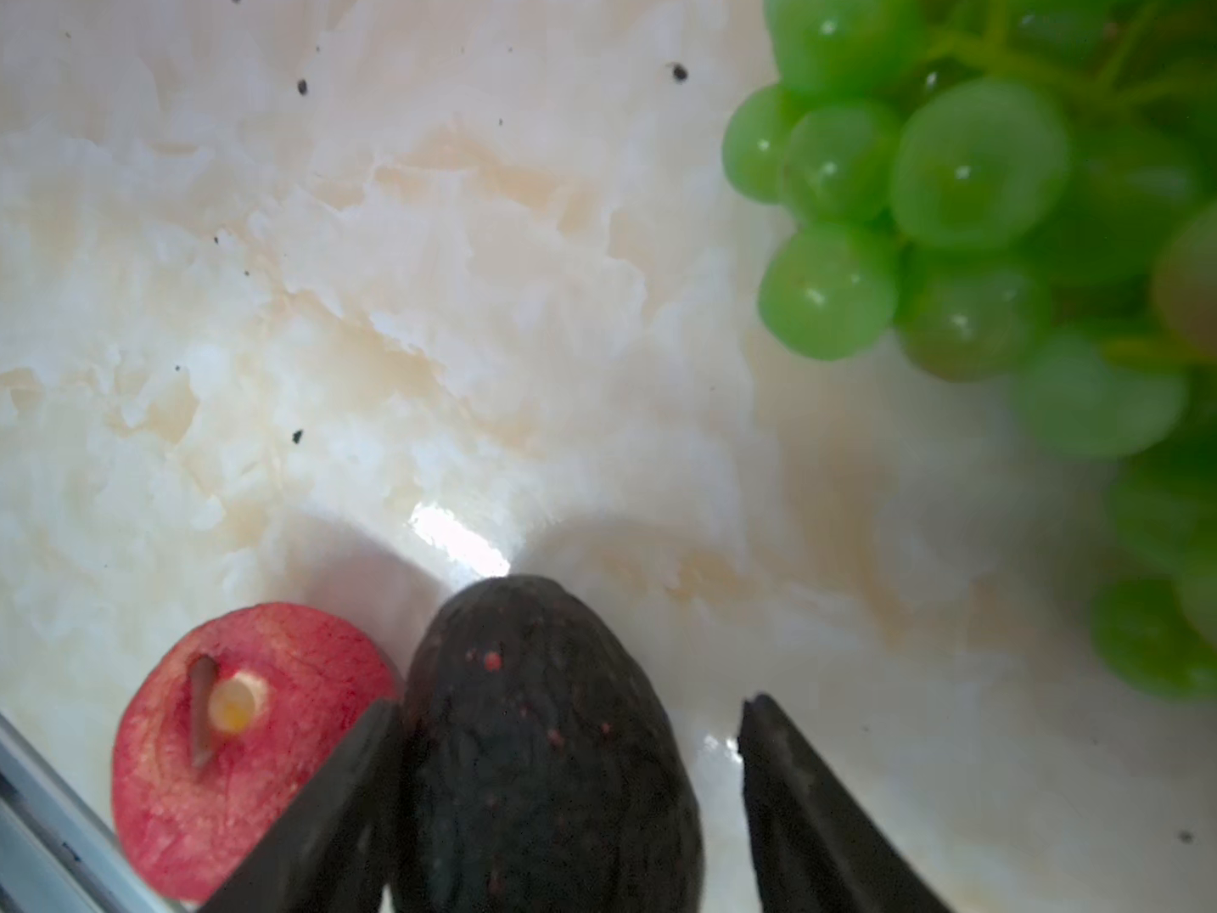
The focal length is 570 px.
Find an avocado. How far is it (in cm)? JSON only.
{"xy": [548, 804], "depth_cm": 8.2}
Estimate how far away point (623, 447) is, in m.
0.130
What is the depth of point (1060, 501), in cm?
10.8
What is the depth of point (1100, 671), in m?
0.106
